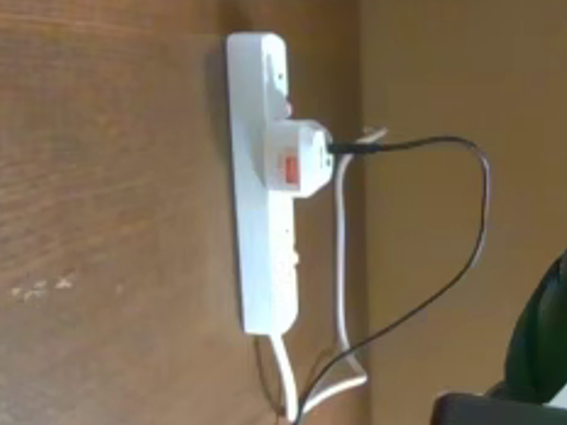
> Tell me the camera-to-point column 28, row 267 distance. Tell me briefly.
Somewhere near 13.5 in.
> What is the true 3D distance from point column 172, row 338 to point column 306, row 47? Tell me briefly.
The distance is about 13.1 in.
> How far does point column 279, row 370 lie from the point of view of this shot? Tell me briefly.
That's 24.3 in.
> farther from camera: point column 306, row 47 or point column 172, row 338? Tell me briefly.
Point column 306, row 47 lies farther out.
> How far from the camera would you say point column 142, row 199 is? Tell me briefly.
Around 17.0 in.
